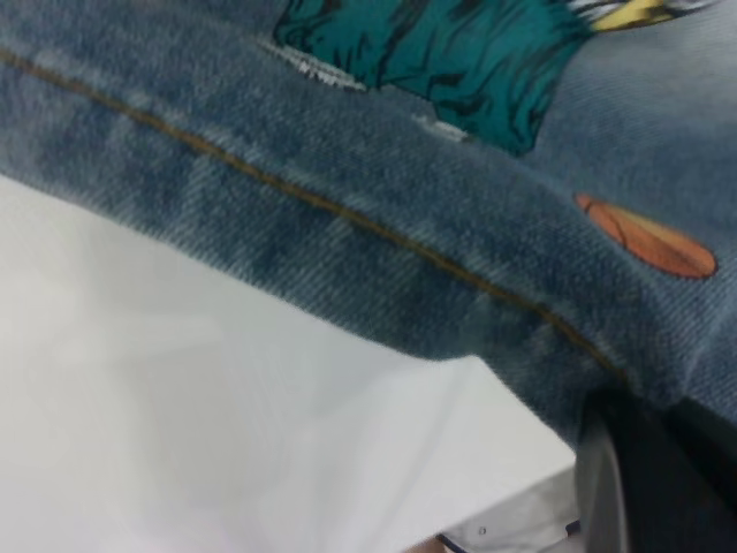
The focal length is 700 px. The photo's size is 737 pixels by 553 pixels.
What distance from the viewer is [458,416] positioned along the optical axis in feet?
0.827

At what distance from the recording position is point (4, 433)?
0.696 ft

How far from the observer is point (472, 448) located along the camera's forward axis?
0.851 ft

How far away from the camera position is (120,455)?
227 mm

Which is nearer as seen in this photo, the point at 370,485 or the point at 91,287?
the point at 91,287

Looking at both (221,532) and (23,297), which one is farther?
(221,532)

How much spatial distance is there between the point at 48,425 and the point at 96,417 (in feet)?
0.044

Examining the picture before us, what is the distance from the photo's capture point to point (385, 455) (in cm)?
25.2

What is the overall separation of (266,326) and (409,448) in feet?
0.238

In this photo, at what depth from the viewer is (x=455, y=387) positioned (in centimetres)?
24.7

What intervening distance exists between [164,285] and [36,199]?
1.60 inches

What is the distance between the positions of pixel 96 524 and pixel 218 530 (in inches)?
1.58

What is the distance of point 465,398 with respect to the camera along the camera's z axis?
24.9 cm

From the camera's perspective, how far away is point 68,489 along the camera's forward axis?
227 millimetres

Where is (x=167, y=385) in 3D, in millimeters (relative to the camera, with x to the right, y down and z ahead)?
(-65, 31, 222)

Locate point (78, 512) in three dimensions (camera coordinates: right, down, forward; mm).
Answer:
(-97, 74, 232)

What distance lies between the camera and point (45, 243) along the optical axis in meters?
0.193

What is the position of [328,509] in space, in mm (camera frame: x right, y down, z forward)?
(-17, 81, 256)

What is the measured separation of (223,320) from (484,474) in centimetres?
11.6

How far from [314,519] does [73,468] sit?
0.084m
